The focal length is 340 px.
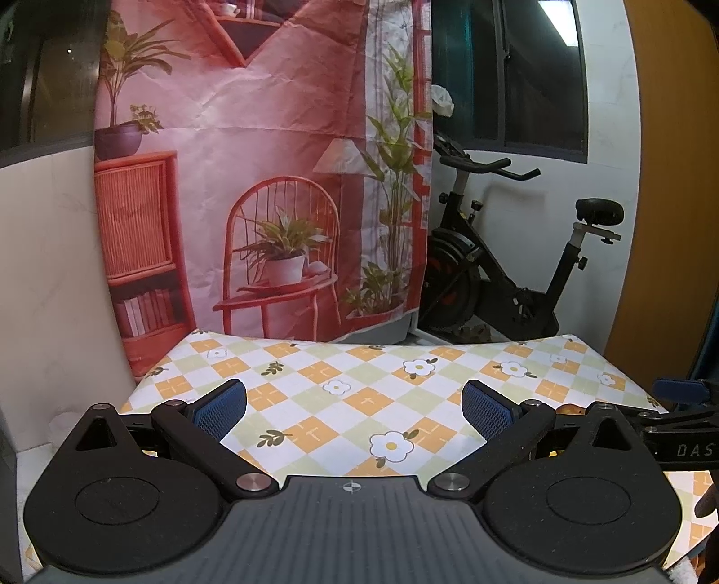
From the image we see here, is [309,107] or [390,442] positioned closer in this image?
[390,442]

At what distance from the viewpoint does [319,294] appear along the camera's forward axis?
3.748ft

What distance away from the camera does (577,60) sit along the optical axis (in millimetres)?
1003

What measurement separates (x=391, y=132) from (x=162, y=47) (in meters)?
0.855

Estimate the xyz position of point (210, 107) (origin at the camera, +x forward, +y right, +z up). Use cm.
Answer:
(69.9, -36.5, 50.3)

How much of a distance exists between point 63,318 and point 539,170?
198.7 centimetres

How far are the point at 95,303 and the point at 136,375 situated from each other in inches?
11.24

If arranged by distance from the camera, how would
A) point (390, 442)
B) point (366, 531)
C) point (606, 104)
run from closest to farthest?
1. point (366, 531)
2. point (390, 442)
3. point (606, 104)

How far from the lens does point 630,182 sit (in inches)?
39.32

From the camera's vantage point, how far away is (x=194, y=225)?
2.564 ft

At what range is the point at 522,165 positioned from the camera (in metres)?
1.370

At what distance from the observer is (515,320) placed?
1.301 m

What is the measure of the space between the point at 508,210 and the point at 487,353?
3.773 feet

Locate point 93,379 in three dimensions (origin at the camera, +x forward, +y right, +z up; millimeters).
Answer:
(863, -871, -256)

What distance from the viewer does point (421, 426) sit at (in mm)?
435

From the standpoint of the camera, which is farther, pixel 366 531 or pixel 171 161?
pixel 171 161

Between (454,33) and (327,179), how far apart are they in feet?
5.187

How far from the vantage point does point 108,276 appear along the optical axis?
0.654 metres

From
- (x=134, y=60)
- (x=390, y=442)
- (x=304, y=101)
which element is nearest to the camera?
(x=390, y=442)

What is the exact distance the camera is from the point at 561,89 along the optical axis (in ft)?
3.745

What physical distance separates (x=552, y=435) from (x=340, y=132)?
109.7 centimetres

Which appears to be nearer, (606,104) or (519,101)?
(606,104)

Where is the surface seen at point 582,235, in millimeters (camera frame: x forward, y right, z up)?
(1031, 861, 258)
